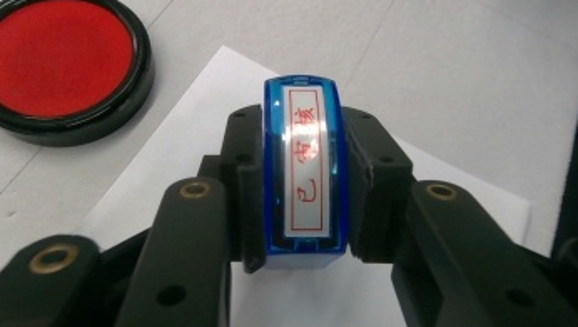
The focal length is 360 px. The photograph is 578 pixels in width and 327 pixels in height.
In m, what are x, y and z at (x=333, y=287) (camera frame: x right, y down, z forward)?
(0.016, 0.046, 0.133)

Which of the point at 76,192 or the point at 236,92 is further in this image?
the point at 236,92

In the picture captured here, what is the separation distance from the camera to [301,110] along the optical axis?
3.89 inches

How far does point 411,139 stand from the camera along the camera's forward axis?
0.533ft

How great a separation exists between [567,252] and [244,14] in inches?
6.13

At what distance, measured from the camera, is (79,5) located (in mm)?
147

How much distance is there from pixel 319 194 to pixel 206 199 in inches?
1.27

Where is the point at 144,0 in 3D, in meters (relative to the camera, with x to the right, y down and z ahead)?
(-0.067, -0.076, 0.167)

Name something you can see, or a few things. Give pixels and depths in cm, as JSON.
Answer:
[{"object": "stamp", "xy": [304, 172], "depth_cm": 9.4}]

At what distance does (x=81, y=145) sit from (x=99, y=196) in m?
0.022

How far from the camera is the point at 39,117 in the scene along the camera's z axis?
0.417 feet

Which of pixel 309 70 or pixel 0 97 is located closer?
pixel 0 97

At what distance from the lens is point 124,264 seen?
0.070 meters

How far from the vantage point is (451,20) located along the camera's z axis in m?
0.194

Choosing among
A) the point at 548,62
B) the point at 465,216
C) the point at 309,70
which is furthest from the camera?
the point at 548,62

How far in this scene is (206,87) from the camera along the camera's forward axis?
155 mm

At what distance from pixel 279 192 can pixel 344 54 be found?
10.4cm

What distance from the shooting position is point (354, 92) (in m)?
0.167
